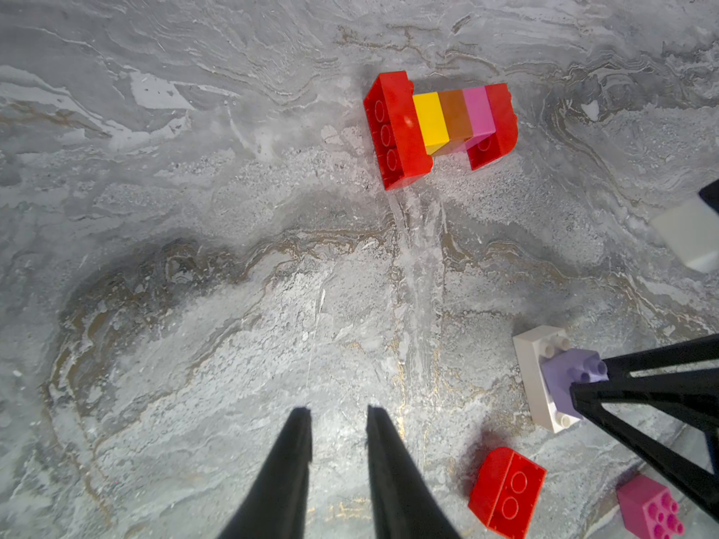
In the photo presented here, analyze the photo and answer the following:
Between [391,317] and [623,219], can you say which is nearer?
[391,317]

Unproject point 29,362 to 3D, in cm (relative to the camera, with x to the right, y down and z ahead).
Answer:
(-17.3, 4.6, 14.8)

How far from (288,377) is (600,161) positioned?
1.047 feet

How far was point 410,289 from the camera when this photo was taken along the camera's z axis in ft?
0.72

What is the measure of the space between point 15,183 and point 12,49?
70mm

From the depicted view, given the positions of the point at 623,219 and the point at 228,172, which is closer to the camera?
the point at 228,172

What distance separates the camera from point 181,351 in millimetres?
172

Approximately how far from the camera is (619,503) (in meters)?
0.28

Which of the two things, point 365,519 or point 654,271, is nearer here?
point 365,519

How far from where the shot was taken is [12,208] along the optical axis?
0.480 ft

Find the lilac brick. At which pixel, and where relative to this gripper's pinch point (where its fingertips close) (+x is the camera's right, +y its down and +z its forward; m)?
(570, 378), offset (0.148, 0.022, 0.120)

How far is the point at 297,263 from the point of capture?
7.65 inches

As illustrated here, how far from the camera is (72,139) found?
0.510 feet

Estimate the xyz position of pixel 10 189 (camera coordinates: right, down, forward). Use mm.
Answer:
(-186, -39, 146)

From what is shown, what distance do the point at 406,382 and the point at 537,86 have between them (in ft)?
0.84

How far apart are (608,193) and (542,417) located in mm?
195

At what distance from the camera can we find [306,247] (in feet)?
0.65

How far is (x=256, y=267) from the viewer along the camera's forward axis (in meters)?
0.19
